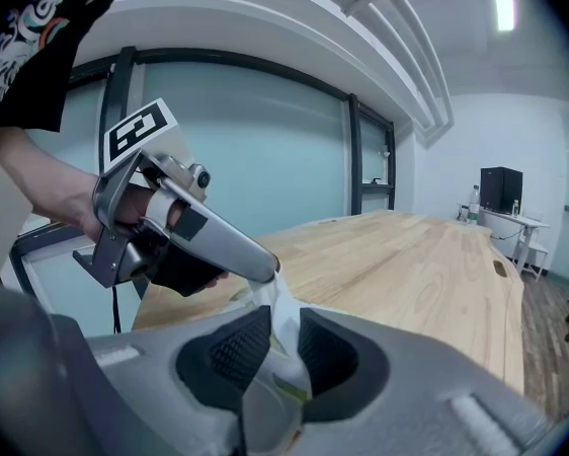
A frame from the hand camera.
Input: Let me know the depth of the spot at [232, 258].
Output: 9.9 centimetres
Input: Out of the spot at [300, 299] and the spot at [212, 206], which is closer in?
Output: the spot at [300, 299]
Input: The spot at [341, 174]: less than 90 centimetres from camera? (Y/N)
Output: N
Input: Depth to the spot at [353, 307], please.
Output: 19.8 centimetres
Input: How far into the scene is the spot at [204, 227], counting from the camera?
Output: 9.1 centimetres
